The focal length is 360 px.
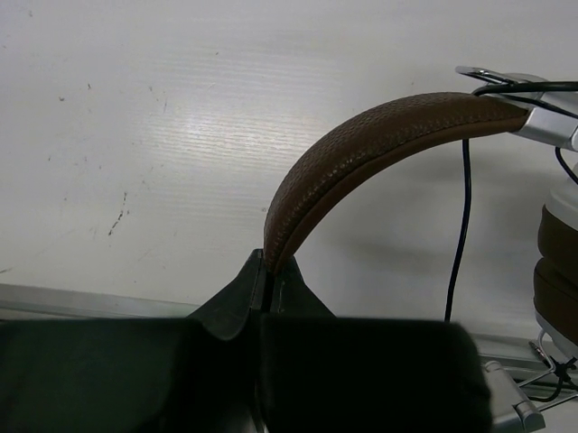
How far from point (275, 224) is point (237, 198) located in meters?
0.171

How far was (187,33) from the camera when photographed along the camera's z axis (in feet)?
0.879

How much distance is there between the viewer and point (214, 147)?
0.277 meters

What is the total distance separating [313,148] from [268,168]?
161 millimetres

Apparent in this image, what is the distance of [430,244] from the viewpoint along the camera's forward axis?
0.271 m

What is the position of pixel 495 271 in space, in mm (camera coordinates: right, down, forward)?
(158, 40, 269)

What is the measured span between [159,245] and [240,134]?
4.43 inches

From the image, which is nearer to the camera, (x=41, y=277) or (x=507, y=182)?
(x=507, y=182)

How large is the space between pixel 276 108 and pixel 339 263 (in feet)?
0.423

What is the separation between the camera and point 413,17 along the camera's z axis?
0.828 feet

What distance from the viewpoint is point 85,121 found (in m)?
0.284

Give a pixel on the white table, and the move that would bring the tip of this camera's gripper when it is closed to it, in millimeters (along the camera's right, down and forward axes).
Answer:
(135, 134), offset (-117, -84, 132)

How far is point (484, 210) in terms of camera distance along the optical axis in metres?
0.264

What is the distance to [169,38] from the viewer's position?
0.270m

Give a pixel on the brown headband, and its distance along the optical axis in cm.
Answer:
[389, 126], 10.0 cm

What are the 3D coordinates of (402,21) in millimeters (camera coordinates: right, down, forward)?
(82, -143, 253)

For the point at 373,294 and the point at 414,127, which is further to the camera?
the point at 373,294

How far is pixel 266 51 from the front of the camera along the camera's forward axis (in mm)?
264

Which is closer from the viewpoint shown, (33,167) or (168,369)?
(168,369)
